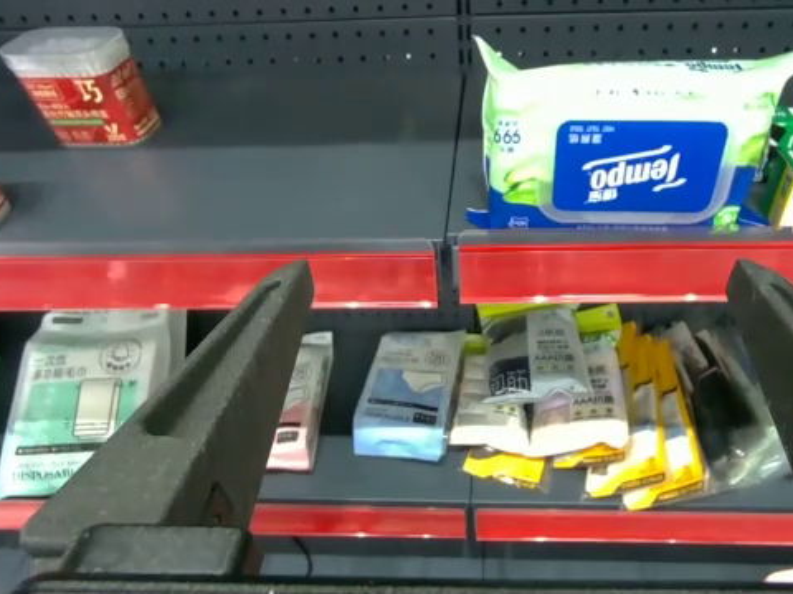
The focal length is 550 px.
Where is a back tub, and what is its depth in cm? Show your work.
Pixel: (83, 91)
Edge pixels: (36, 107), (137, 63)
Size in pixels = sqrt((137 - 36)**2 + (107 - 63)**2) = 110 px
Actual size ~ 8.8 cm
Depth = focal length * actual size / size in pixels = 550 * 8.8 / 110 = 44.0 cm
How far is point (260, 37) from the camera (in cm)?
55.6
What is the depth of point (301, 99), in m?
0.534
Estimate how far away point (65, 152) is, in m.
0.480
